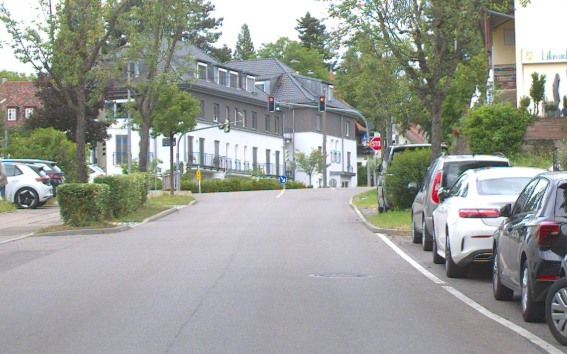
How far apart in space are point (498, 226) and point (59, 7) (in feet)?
63.4

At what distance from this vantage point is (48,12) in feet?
124

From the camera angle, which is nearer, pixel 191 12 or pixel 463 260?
pixel 463 260

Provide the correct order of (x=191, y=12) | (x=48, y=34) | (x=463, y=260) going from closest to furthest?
(x=463, y=260), (x=48, y=34), (x=191, y=12)

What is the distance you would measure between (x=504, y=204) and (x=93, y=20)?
1824 centimetres

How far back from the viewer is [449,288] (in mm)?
20177

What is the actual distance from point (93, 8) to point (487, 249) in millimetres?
18684

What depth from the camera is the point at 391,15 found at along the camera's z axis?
3946 cm

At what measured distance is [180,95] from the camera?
2599 inches

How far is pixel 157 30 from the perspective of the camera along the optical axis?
5383cm

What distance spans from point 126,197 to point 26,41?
8.22m

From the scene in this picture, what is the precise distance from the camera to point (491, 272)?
74.0 ft

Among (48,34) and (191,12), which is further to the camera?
(191,12)

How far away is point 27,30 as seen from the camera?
3875cm

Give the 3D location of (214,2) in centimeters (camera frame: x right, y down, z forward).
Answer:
(-221, -553, 5480)

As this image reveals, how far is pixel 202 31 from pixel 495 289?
118 feet

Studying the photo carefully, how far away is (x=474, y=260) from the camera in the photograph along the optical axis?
21.5 metres

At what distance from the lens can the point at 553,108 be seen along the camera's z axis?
70.1 metres

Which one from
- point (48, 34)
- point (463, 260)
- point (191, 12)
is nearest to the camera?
point (463, 260)

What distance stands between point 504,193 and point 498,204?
0.99 ft

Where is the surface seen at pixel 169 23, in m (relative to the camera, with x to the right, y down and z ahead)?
(-3.55, -4.77, 53.76)

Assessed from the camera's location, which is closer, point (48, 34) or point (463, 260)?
point (463, 260)

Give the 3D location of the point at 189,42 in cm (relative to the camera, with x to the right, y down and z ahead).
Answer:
(-305, -434, 5591)
